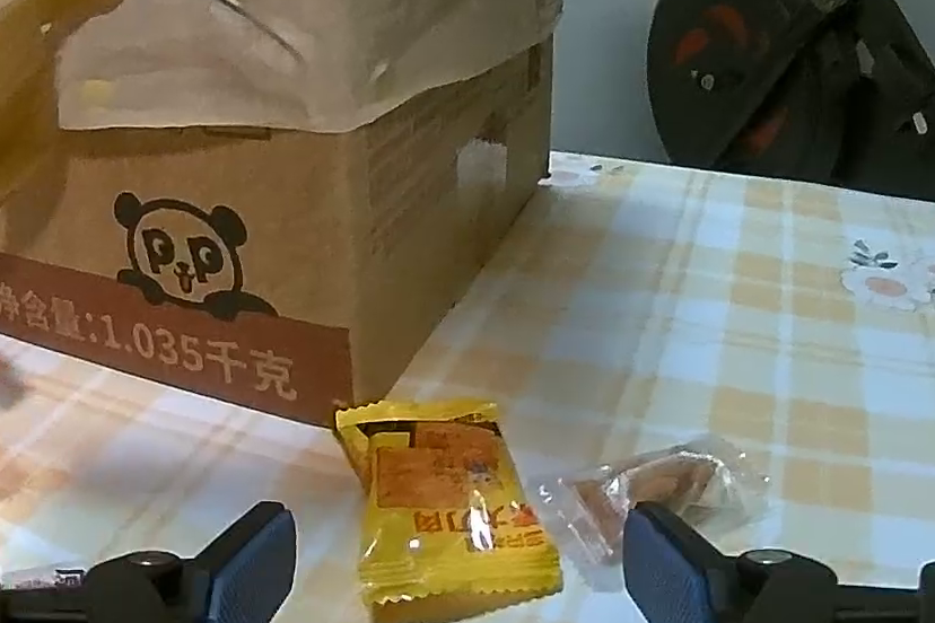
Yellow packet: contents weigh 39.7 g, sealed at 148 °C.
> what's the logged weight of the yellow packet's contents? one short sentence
The yellow packet's contents weigh 39.7 g.
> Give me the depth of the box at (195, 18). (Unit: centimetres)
~18.3cm
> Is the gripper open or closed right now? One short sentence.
The gripper is open.
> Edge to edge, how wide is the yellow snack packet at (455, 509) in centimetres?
~3.8cm
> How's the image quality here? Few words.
Slightly soft and grainy
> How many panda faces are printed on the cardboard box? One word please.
One
